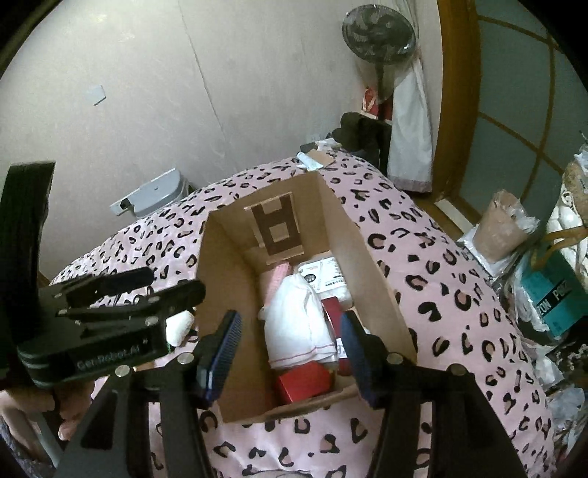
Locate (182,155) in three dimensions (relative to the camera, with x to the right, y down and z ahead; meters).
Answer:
(-0.579, -0.534, 1.045)

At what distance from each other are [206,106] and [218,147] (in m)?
0.252

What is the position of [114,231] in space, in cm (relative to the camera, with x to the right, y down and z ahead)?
(-116.5, -15.6, 117.2)

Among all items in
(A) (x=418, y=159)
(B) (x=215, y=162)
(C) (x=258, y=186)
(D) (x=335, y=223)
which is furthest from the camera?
(B) (x=215, y=162)

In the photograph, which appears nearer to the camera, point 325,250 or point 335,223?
point 335,223

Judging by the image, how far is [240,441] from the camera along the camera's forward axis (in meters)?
0.220

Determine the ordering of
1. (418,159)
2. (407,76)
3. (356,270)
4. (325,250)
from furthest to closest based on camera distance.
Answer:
1. (418,159)
2. (407,76)
3. (325,250)
4. (356,270)

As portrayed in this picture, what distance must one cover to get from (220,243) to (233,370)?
150 millimetres

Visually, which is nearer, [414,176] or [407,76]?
[407,76]

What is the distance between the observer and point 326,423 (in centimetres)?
22.3

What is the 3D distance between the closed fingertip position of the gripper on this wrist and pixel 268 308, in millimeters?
181

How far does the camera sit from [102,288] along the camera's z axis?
0.461 feet

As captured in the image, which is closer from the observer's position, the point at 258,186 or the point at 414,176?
the point at 258,186

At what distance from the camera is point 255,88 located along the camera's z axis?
0.916 metres

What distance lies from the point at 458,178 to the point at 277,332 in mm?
1353

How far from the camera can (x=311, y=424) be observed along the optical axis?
22.6 centimetres

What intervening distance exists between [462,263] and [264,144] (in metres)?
1.146

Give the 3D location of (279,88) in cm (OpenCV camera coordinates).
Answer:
(-4.8, -86.9, 95.0)

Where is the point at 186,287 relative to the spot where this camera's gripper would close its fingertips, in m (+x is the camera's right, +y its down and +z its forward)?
(-0.069, -0.014, 0.009)

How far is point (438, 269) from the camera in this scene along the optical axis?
31.9cm

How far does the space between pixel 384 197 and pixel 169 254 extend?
497 mm

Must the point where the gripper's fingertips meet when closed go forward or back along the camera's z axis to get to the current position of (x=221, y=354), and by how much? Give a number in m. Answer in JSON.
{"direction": "back", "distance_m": 0.043}

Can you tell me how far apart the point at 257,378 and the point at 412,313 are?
226 mm

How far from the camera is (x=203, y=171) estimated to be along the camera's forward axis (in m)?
1.160

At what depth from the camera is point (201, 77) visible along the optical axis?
781 mm

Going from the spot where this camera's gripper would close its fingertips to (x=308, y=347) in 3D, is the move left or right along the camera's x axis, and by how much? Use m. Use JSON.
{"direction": "right", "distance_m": 0.022}

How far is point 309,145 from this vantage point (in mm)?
1214
